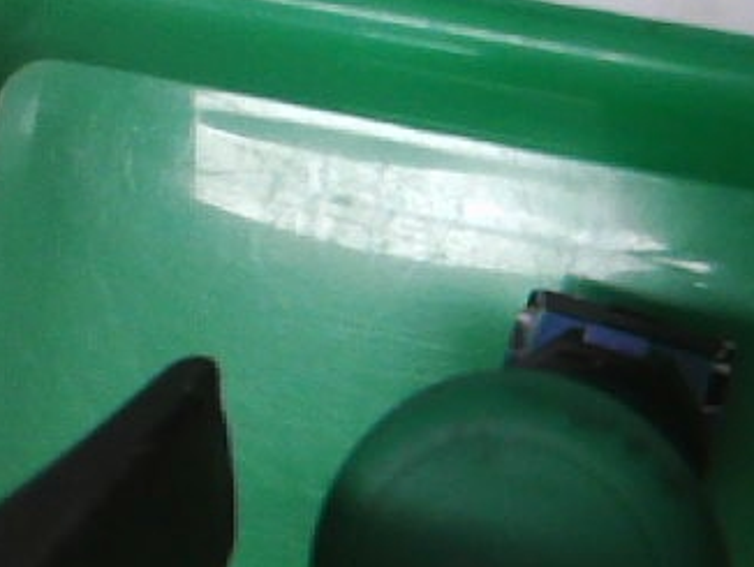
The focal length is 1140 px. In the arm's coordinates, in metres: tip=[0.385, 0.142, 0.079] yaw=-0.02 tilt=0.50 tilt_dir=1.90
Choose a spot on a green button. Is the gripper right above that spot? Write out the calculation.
Green button: pixel (519, 545)
Where the gripper would land: (563, 431)
Offset right in the image ≈ -0.002 m
Offset up in the image ≈ -0.007 m
Image right, in the arm's axes = (cos(yaw), sin(yaw)) = (cos(-0.02), sin(-0.02)) = (1.000, -0.020)
Image up, in the arm's axes = (-sin(yaw), cos(yaw)) = (0.020, 1.000)
Move = offset right × image right + offset up × image up = -0.002 × (1.000, -0.020) + (-0.007) × (0.020, 1.000) = (-0.002, -0.007) m
Goal = tip + move = (0.385, 0.142) + (-0.002, -0.007) = (0.383, 0.135) m
Distance to move = √((-0.002)² + (-0.007)²) = 0.007 m
Lined up (within 0.02 m)? 0.007 < 0.02, so yes
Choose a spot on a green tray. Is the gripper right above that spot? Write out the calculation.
Green tray: pixel (306, 174)
Where the gripper would land: (563, 431)
Offset right in the image ≈ -0.055 m
Offset up in the image ≈ 0.031 m
Image right, in the arm's axes = (cos(yaw), sin(yaw)) = (cos(-0.02), sin(-0.02)) = (1.000, -0.020)
Image up, in the arm's axes = (-sin(yaw), cos(yaw)) = (0.020, 1.000)
Move = offset right × image right + offset up × image up = -0.055 × (1.000, -0.020) + 0.031 × (0.020, 1.000) = (-0.054, 0.032) m
Goal = tip + move = (0.385, 0.142) + (-0.054, 0.032) = (0.331, 0.174) m
Distance to move = √((-0.054)² + 0.032²) = 0.063 m
Lined up (within 0.02 m)? 0.063 ≥ 0.02, so no
